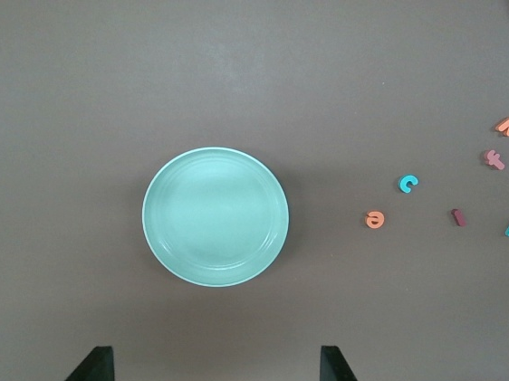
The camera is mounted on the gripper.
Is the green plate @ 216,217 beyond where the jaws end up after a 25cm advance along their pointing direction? yes
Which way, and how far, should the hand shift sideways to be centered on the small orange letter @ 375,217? Should be 20.3cm right.
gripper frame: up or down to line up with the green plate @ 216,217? It's up in the gripper's frame.
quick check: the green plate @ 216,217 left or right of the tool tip Easy: left.
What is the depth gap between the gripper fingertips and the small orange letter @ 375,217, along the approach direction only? About 34.1cm along the axis.
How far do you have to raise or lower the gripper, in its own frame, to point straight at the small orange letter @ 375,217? Move the gripper 3.7cm up.
